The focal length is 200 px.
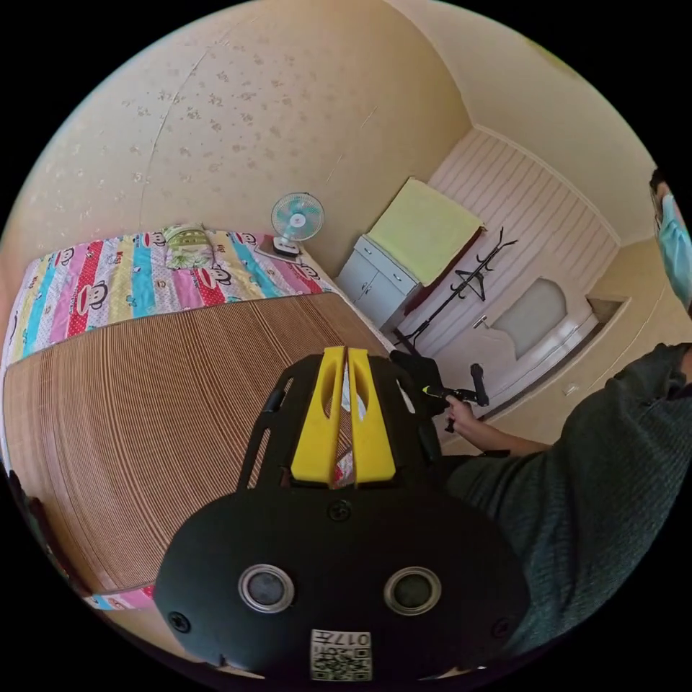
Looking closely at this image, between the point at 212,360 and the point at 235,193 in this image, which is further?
the point at 235,193

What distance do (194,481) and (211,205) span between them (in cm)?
170.3

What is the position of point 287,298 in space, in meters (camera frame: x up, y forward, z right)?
(0.340, 1.218, -0.376)

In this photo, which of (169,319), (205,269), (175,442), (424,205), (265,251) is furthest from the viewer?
(424,205)

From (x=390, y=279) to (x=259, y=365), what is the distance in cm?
198.0

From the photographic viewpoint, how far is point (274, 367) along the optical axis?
2.844ft

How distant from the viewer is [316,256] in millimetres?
2265

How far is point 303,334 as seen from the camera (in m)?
1.088

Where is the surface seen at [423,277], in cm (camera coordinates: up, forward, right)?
(88.6, 221.2, 89.1)

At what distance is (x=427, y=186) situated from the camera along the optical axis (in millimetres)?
1886

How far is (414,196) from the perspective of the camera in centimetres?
200.3

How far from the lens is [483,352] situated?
7.777ft

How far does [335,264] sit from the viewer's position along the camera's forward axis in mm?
2627

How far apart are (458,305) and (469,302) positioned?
0.519 feet

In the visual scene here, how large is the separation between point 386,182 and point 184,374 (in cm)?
266.8

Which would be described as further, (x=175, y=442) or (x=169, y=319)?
(x=169, y=319)

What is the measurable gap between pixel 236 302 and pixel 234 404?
22.79 inches

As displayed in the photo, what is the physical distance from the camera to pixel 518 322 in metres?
2.012

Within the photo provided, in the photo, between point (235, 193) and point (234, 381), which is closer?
point (234, 381)

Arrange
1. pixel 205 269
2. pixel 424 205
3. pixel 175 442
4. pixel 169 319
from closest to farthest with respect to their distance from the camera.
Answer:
pixel 175 442, pixel 169 319, pixel 205 269, pixel 424 205

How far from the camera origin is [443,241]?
1.991 m

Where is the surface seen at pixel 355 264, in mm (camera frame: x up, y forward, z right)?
(1163, 2541, 102)

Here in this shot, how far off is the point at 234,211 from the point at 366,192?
1.452 m
